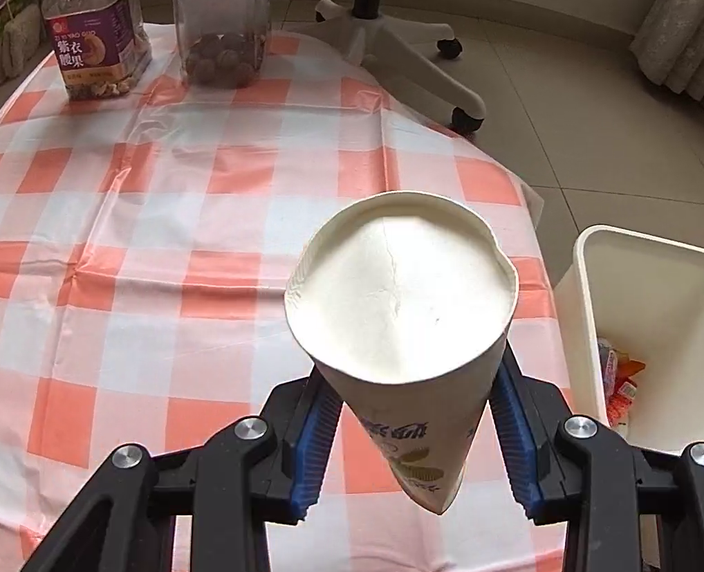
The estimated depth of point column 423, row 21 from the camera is 106.4cm.
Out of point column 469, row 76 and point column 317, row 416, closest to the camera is point column 317, row 416.
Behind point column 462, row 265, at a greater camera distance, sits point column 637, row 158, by 75.7cm.
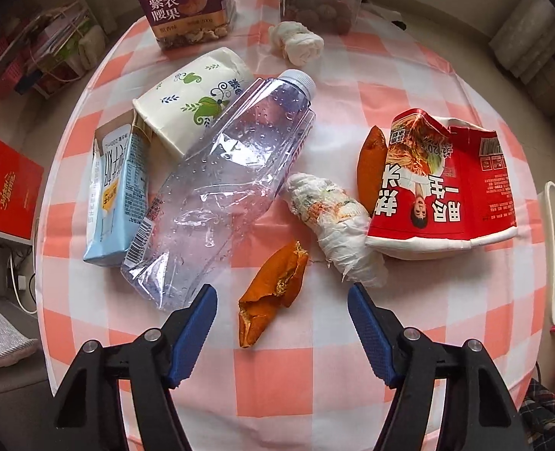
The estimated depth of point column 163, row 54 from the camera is 20.6cm.
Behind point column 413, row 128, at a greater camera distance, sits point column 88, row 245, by 2.1cm.
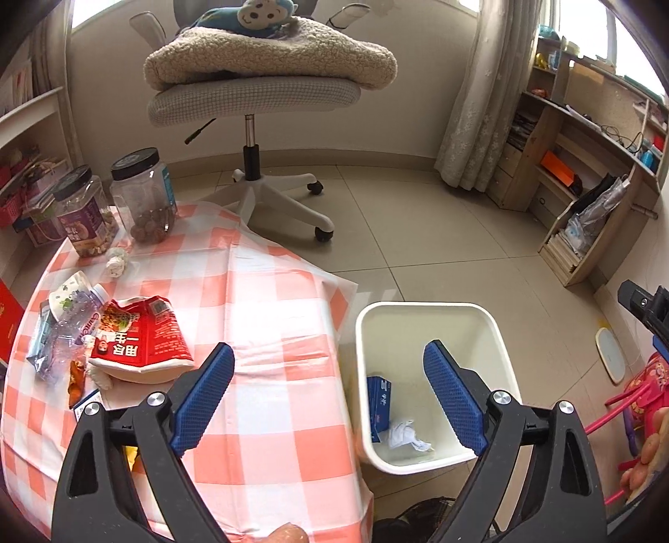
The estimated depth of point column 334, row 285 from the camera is 41.5cm.
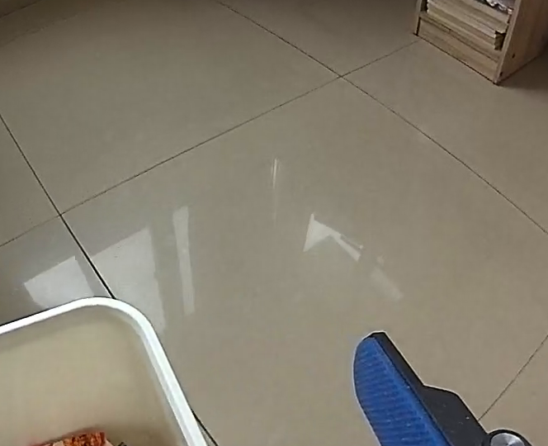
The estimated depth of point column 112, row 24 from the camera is 108.1cm.
